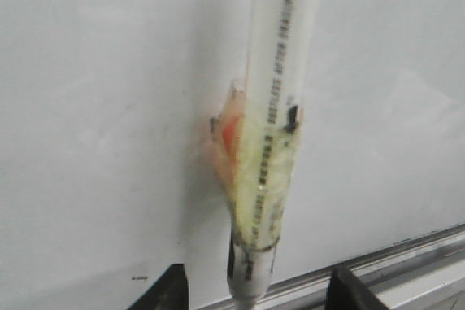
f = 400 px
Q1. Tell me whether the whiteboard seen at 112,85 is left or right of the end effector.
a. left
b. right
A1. a

